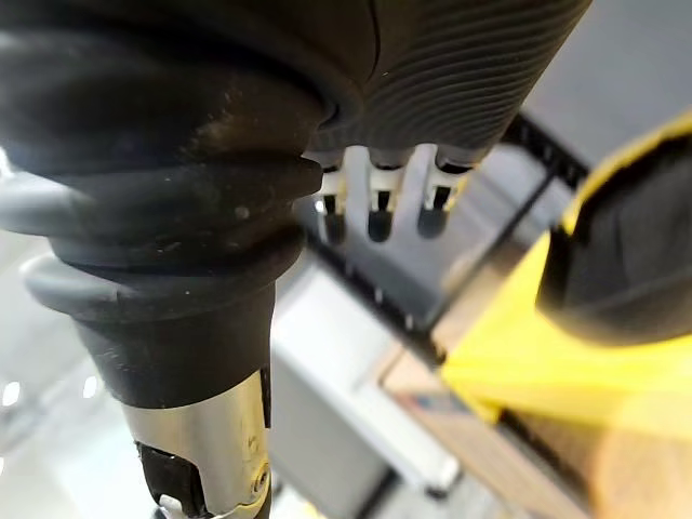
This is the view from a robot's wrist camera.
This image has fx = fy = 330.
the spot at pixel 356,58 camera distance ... 2.4 inches
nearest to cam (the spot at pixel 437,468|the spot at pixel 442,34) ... the spot at pixel 442,34
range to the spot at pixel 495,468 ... 36.0 inches
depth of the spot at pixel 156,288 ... 2.2 inches
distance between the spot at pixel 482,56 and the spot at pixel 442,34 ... 0.5 inches
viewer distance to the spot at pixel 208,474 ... 3.3 inches
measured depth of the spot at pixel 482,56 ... 2.6 inches
